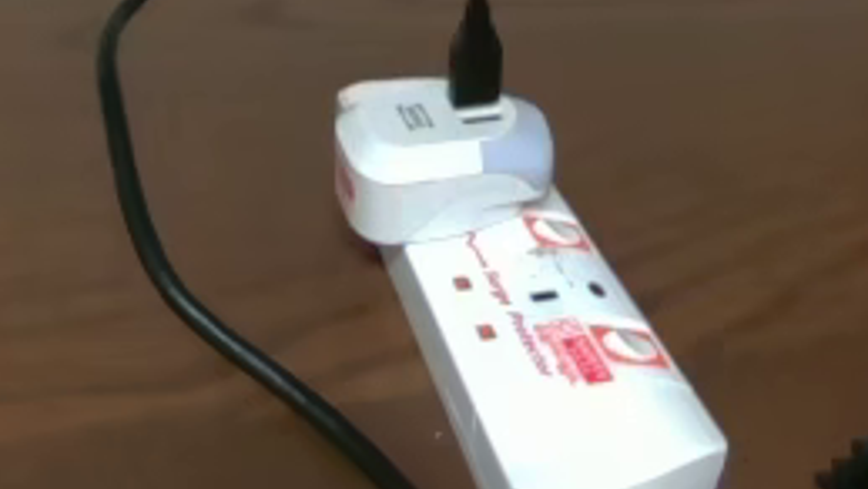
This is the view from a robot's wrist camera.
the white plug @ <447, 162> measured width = 6.9 cm
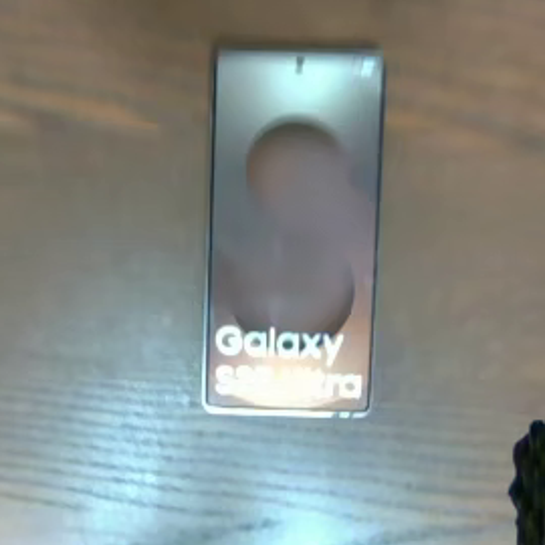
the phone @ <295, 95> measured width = 7.7 cm
